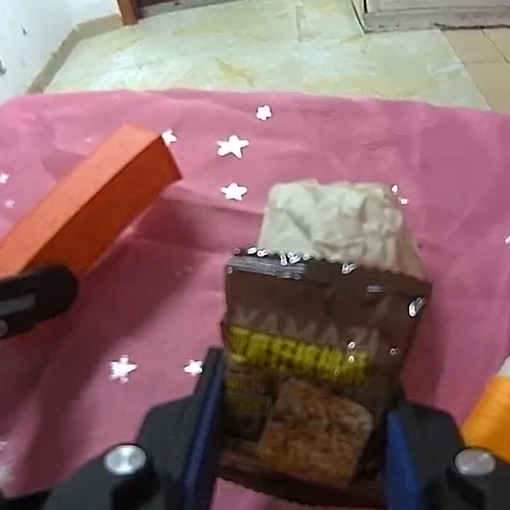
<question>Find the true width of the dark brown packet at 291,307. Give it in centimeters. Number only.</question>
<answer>4</answer>
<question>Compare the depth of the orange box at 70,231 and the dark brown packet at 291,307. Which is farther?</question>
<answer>orange box</answer>
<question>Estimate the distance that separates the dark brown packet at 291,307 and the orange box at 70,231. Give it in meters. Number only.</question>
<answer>0.10</answer>
